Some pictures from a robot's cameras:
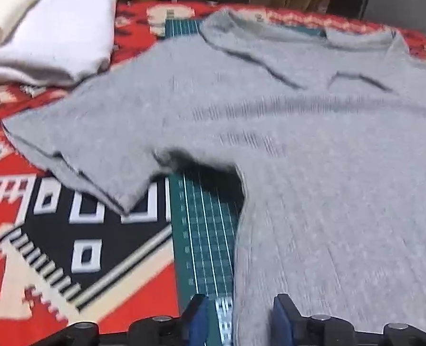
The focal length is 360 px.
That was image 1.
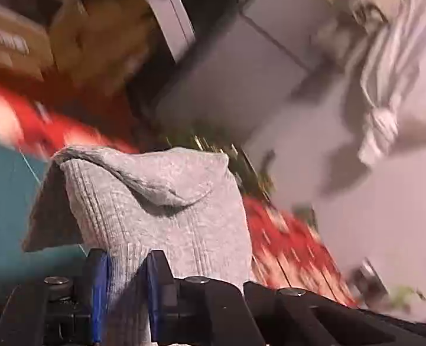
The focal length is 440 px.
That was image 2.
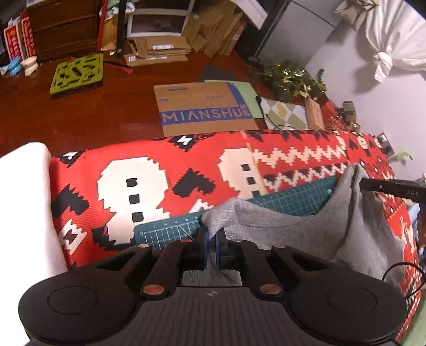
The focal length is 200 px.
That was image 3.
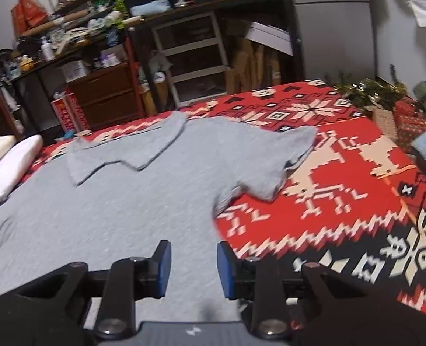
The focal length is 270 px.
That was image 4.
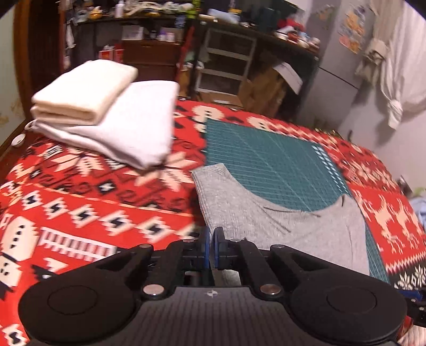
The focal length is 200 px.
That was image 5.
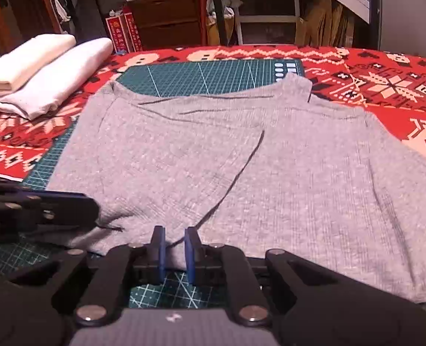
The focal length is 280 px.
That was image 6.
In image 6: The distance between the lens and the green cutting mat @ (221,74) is 38 centimeters.
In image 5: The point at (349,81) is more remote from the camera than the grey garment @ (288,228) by 102 centimeters.
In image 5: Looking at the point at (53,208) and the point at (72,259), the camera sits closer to the point at (72,259).
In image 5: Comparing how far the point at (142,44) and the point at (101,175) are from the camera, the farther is the point at (142,44).
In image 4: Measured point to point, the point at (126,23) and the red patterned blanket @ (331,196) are 159 centimeters apart.
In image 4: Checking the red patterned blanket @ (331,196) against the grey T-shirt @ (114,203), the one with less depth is the red patterned blanket.
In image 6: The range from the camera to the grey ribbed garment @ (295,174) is 21 centimeters.
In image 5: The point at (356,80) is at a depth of 122 centimeters.
